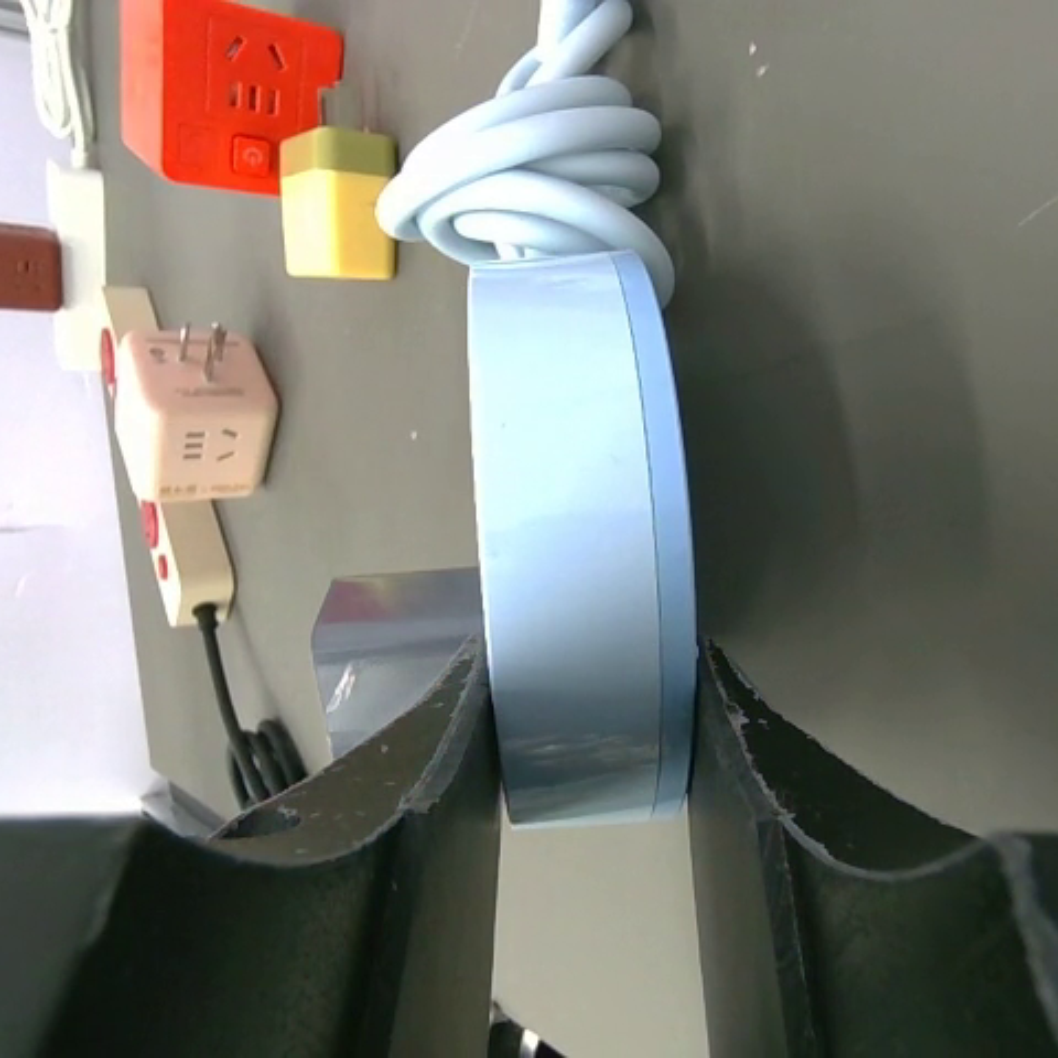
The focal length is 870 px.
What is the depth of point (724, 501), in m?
0.182
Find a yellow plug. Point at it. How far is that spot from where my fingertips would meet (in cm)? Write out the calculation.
Where the fingertips would meet: pixel (604, 653), depth ≈ 14.9 cm
Yellow plug: pixel (333, 170), depth ≈ 27.0 cm
Forward = object depth - fingertip depth = 27.0 - 14.9 = 12.1 cm
Right of the fingertips ≈ -8.8 cm
Down from the fingertips ≈ -13.5 cm
Distance = √(forward² + right² + down²) = √(12.1² + (-8.8)² + (-13.5)²) = 20.2 cm
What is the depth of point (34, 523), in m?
0.772
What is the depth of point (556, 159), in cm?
16.9
